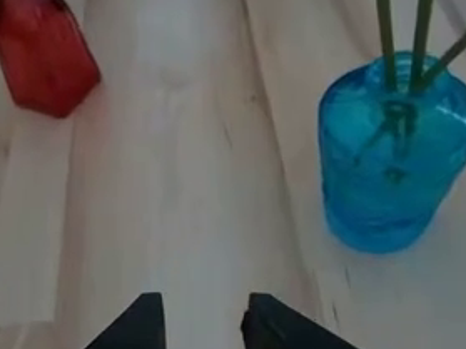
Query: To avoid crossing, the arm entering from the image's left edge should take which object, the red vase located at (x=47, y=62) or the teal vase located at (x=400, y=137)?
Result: The red vase.
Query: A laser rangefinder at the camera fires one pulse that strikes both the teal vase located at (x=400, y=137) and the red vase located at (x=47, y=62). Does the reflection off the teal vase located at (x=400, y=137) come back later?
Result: No.
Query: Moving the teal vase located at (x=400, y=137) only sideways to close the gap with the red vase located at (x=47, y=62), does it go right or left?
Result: Left.
